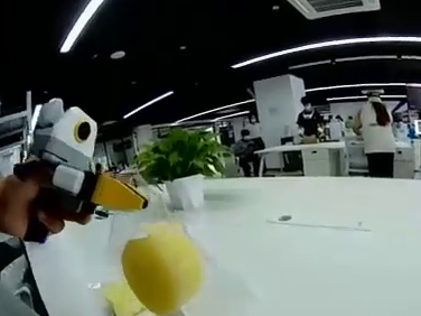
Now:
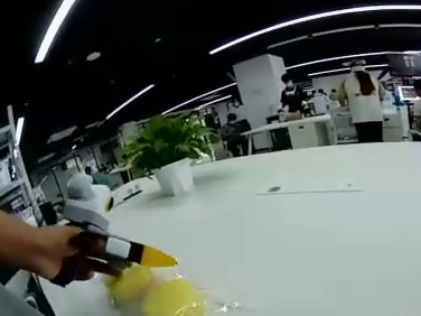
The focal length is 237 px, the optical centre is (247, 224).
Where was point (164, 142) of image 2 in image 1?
[178, 156]
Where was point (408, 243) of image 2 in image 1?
[412, 291]
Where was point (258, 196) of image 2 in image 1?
[268, 224]
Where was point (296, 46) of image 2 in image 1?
[318, 69]
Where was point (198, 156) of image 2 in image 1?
[212, 173]
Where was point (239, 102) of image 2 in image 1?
[255, 119]
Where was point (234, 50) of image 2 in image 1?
[256, 67]
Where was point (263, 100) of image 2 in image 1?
[280, 120]
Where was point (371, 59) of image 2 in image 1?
[390, 90]
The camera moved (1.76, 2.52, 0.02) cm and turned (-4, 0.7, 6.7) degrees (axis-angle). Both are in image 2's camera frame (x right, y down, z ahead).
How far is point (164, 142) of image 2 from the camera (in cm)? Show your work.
In image 1: (178, 156)
Lens distortion: too large to triangulate
Depth by eye ≈ 79.8 cm
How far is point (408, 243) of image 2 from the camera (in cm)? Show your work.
In image 1: (412, 291)
Lens distortion: too large to triangulate
Depth by eye ≈ 31.0 cm
